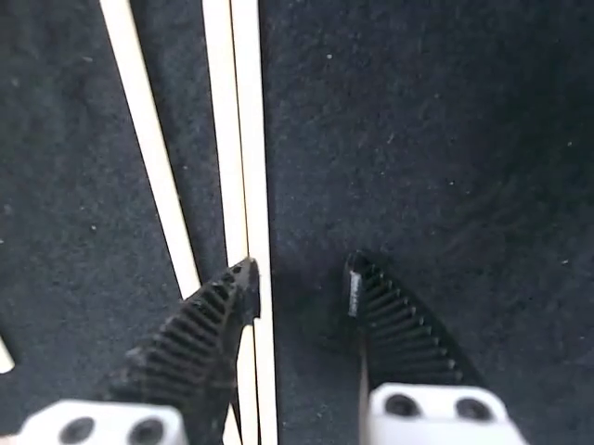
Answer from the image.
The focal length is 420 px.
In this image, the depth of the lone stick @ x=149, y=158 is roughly 11 cm.
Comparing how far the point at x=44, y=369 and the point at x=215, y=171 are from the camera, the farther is the point at x=44, y=369.
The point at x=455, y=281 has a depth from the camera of 13 cm.
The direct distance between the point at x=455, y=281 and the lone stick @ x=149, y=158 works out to 10 cm.
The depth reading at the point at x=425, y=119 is 11 cm.
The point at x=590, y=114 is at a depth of 11 cm.
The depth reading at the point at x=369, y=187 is 12 cm.
